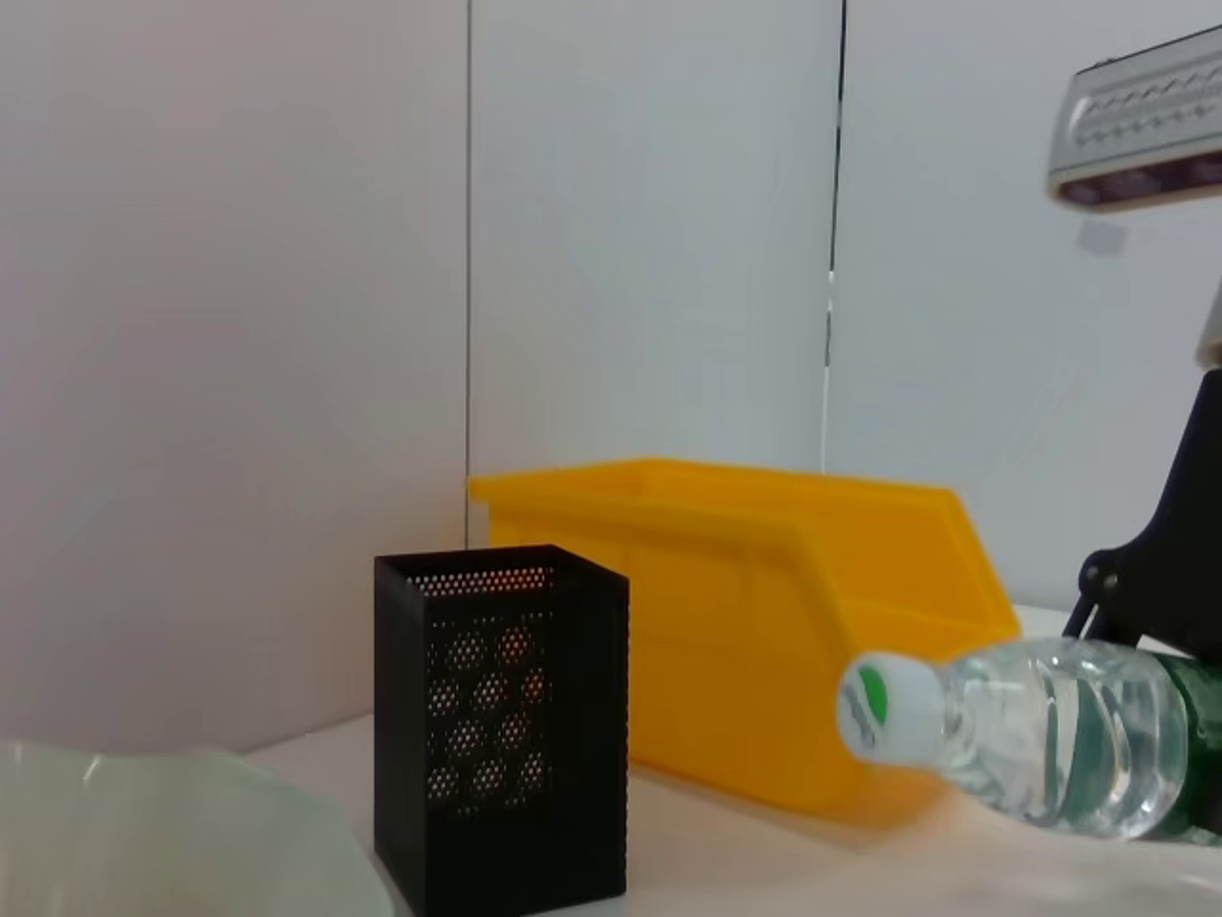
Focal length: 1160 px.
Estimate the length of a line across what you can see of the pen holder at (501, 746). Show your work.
Physical size ~ 8.9 cm
Edges: (375, 729), (627, 731)
Size in pixels = sqrt((627 - 375)**2 + (731 - 729)**2) = 252 px
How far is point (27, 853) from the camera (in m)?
0.35
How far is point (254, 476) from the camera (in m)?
0.50
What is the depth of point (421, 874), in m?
0.36
